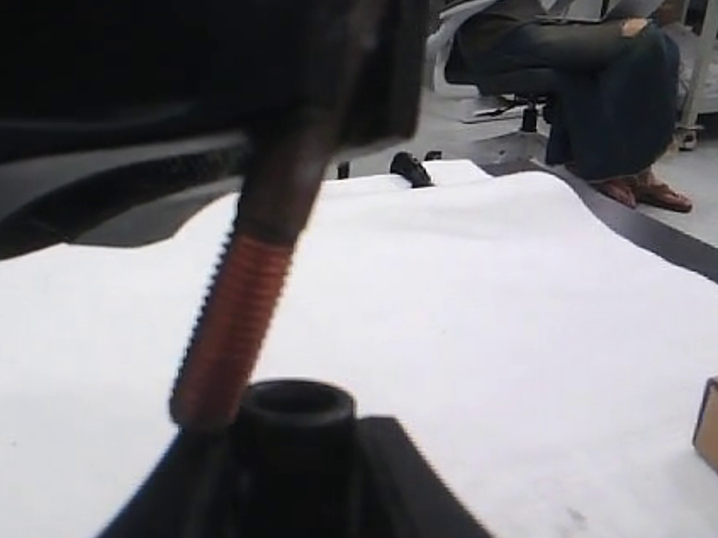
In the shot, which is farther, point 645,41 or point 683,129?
point 683,129

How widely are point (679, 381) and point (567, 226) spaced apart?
0.716ft

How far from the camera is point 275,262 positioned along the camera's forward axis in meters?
0.097

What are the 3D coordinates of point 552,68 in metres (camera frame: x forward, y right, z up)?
(2.561, 0.585, 0.610)

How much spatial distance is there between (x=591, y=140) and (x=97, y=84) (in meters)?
2.662

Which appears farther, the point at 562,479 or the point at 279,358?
the point at 279,358

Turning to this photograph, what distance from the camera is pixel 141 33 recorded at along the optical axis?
0.096 m

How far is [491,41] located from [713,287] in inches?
83.03

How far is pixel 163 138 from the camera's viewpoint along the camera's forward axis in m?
0.095

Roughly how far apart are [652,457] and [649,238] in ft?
0.987

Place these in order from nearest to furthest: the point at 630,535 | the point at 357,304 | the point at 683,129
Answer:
the point at 630,535, the point at 357,304, the point at 683,129

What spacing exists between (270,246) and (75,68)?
0.110ft

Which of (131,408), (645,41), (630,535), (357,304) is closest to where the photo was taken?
(630,535)

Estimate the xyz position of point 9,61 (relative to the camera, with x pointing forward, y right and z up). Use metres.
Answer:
(0.108, -0.047, 0.028)

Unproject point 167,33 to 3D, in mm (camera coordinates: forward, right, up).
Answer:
(94, -22, 27)

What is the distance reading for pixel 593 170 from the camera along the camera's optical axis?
2.666 meters

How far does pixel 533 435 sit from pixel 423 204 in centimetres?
30.9

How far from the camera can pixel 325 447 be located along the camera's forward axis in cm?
10.6

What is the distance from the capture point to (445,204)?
71.4 cm

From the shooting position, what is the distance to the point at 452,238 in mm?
669

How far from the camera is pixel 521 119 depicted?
10.111ft

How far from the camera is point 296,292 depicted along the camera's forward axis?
570mm
